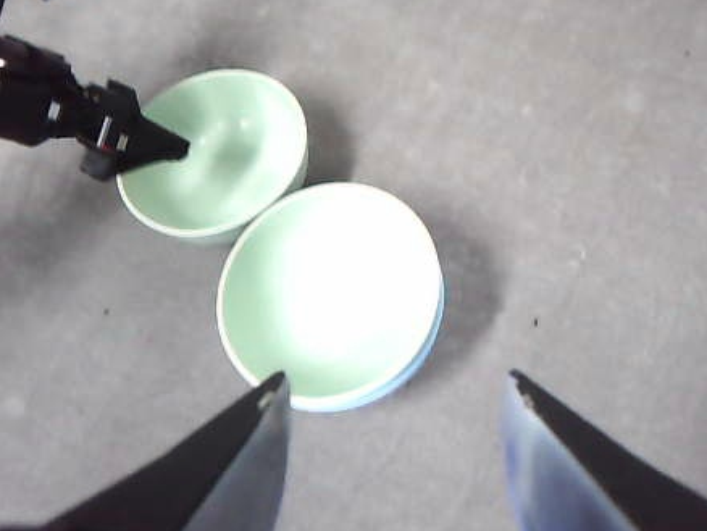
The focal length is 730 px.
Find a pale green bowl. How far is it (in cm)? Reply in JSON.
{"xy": [241, 121], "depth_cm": 54.3}
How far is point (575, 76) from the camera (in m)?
0.542
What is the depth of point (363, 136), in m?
0.552
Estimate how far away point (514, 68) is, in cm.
55.6
